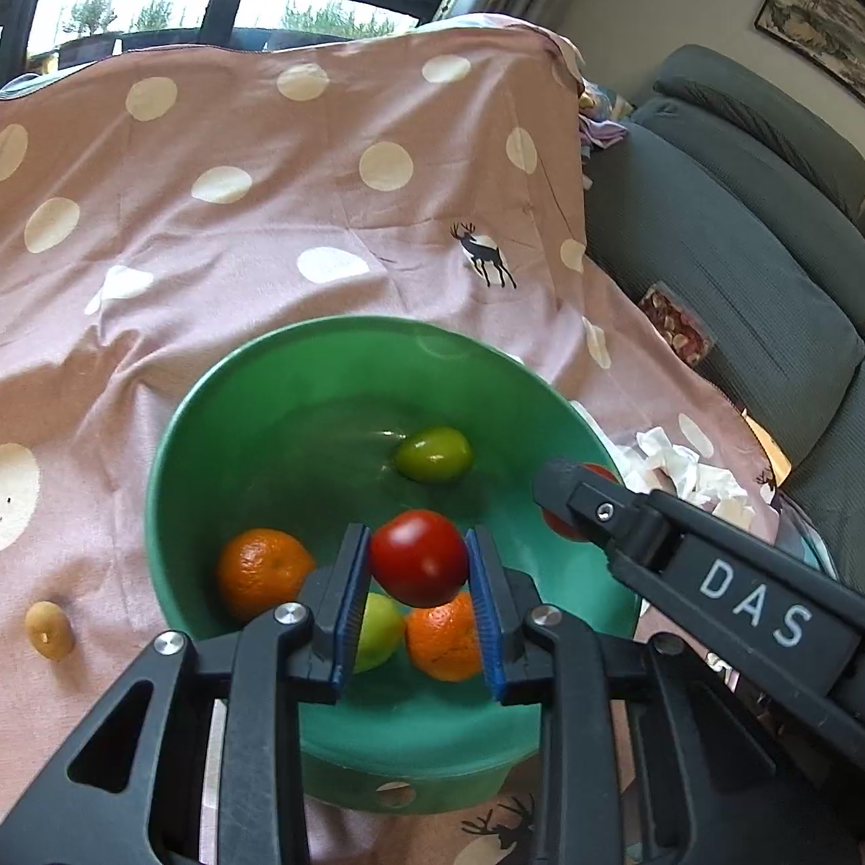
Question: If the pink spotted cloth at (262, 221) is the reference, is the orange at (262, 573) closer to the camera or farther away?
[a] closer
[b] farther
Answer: [a]

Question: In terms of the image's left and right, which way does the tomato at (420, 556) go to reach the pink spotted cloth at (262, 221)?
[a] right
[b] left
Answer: [b]

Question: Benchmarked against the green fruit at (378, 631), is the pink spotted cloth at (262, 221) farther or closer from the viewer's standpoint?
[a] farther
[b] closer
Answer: [a]

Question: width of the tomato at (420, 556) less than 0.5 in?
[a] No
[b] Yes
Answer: [a]

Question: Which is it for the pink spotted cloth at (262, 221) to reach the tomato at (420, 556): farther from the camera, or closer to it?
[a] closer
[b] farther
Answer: [a]

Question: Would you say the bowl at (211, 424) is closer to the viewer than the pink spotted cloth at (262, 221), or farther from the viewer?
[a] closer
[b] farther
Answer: [a]

